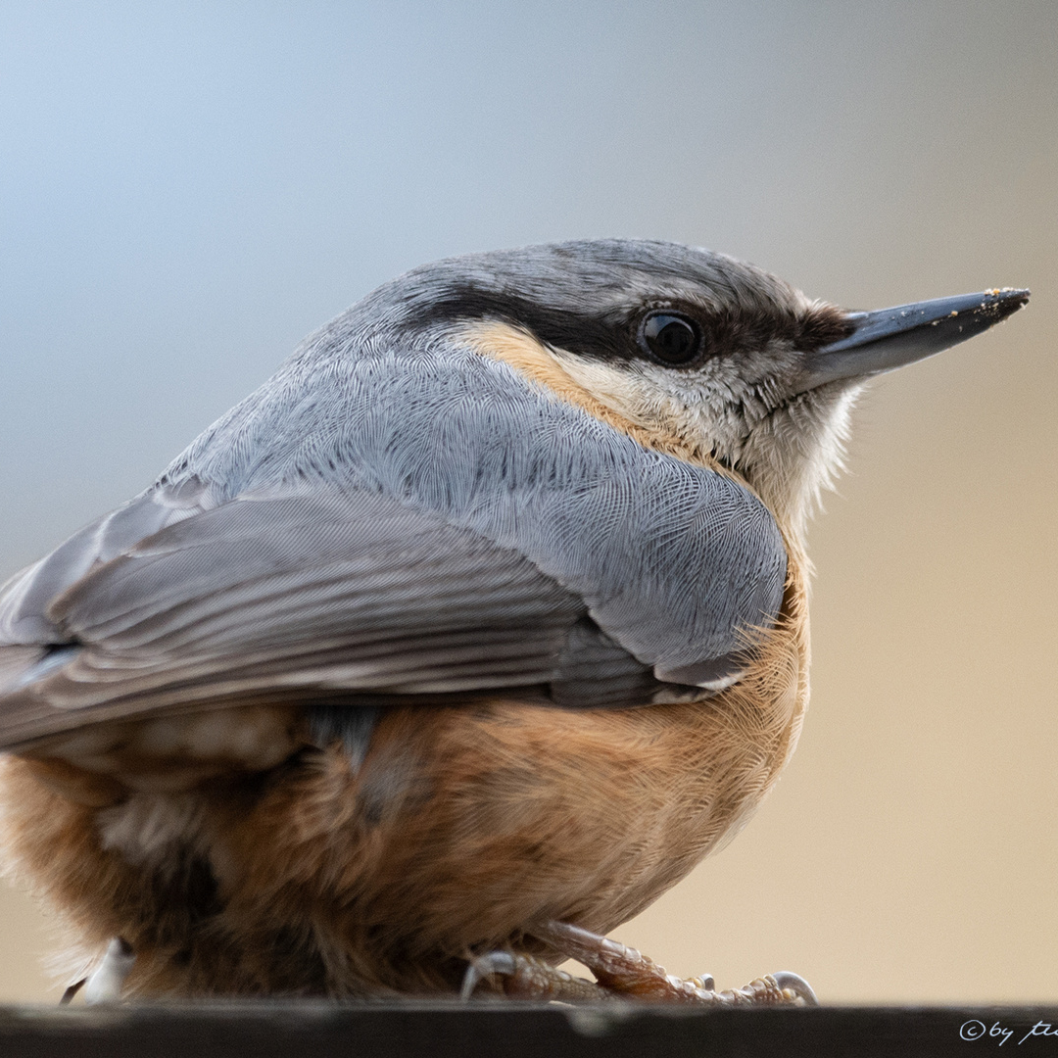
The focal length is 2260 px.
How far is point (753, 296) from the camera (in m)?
0.232
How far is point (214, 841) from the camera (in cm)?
18.0
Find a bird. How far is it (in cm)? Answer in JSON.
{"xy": [426, 639], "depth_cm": 18.2}
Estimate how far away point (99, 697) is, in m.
0.168
